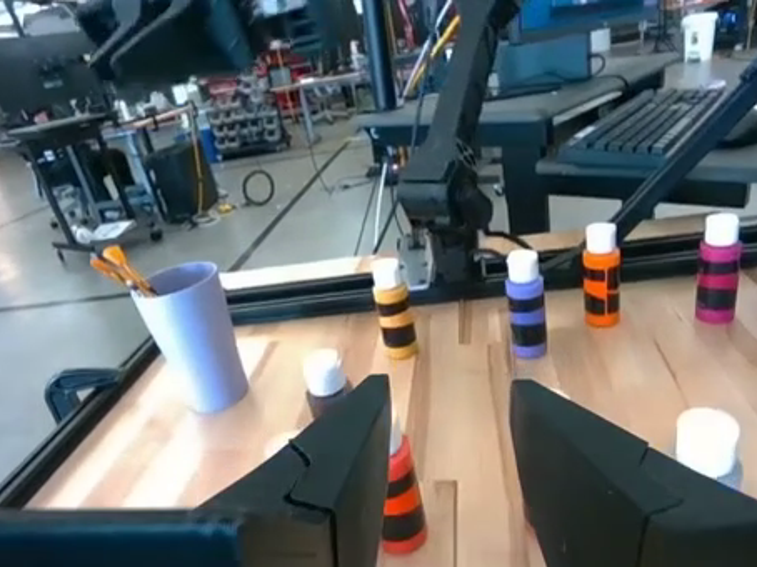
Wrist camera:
fingertips to the lavender cup at [204, 334] along approach axis: 0.346 m
sideways offset of the lavender cup at [204, 334] from fingertips: 0.188 m left
